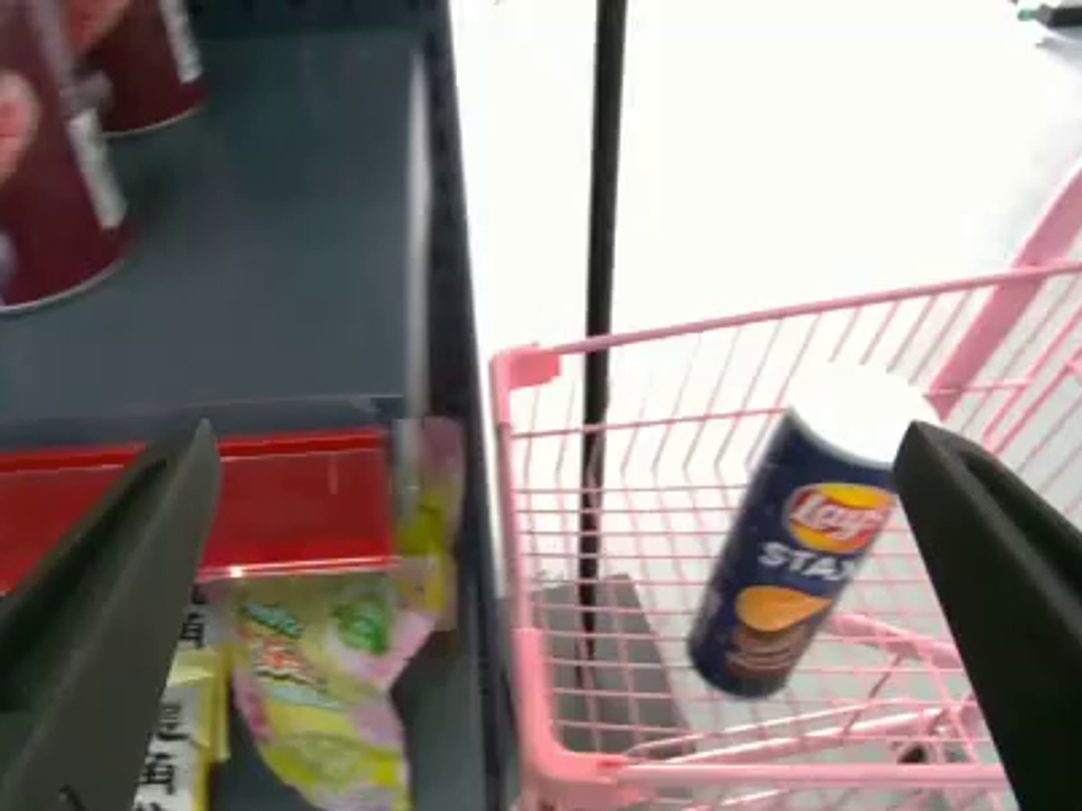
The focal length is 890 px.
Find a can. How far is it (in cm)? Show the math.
Pixel: (814, 514)
Endpoints: (743, 502), (859, 558)
Apparent size = √((859 - 743)² + (558 - 502)²) = 129 px
True size ≈ 5.9 cm
Depth = focal length · true size / apparent size = 890 · 5.9 / 129 = 40.7 cm
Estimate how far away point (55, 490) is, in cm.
20.9
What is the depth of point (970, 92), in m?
2.296
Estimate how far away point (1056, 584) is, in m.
0.091
